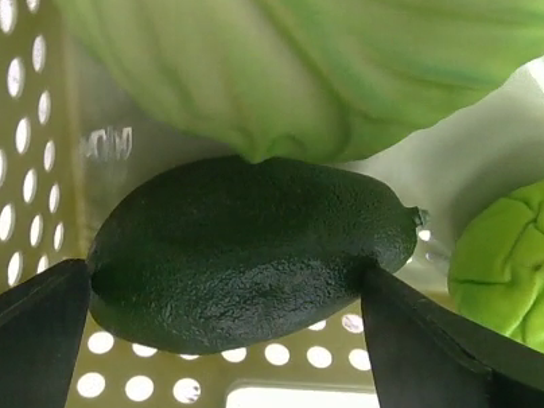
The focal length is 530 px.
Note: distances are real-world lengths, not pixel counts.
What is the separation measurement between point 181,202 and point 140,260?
0.019 metres

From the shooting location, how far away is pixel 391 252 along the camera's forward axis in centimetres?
14.6

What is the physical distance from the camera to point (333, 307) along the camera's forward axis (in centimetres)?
14.4

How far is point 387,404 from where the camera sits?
0.396 feet

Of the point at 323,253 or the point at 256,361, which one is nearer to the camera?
the point at 323,253

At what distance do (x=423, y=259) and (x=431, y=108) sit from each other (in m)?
0.120

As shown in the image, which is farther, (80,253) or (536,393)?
(80,253)

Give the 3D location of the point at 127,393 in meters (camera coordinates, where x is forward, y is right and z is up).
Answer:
(0.157, -0.044, -0.058)

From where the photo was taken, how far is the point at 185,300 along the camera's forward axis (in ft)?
0.439

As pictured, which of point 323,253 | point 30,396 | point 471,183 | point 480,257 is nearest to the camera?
point 30,396

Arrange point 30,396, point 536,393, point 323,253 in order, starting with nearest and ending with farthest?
point 536,393
point 30,396
point 323,253

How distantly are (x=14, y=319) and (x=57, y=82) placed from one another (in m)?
0.072

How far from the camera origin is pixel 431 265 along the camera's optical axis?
0.208 metres

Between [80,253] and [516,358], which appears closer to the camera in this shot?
[516,358]

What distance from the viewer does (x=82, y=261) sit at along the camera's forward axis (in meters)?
0.146

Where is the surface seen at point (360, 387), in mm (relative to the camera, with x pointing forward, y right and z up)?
(172, 29, -60)

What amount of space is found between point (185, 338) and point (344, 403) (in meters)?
0.150

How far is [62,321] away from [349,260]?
74mm

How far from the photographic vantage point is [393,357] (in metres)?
0.116

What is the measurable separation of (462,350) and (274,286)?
0.056 meters

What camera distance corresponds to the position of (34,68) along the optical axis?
125 mm

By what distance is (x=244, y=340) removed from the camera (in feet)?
0.465

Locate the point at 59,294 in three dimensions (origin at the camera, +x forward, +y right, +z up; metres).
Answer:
(0.123, -0.051, -0.022)
